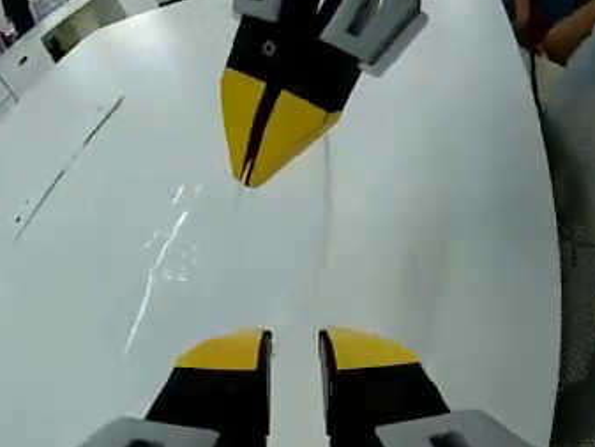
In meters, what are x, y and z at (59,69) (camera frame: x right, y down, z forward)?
(-0.760, -0.453, 0.937)

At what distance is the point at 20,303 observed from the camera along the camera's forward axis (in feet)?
1.113

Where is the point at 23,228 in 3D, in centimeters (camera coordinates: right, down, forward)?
(-38.6, 2.5, 43.0)

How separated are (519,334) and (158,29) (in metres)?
0.945

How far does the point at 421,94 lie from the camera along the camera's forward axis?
0.346 metres

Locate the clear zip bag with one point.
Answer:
[179,244]

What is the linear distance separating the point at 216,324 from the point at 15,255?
0.343 metres

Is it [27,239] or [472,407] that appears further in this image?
[27,239]

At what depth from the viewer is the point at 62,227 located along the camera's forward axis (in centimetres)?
39.9

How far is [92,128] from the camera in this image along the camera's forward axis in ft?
1.787

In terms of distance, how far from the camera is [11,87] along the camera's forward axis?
181.3cm

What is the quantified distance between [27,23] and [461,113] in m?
4.563

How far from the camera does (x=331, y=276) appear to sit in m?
0.262

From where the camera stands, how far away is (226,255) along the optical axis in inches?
11.87

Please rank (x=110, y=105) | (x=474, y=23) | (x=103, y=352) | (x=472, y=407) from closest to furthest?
1. (x=472, y=407)
2. (x=103, y=352)
3. (x=474, y=23)
4. (x=110, y=105)

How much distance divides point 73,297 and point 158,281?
10.7 centimetres

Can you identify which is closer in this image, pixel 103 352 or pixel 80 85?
pixel 103 352

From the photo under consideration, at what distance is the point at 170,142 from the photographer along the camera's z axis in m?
0.434
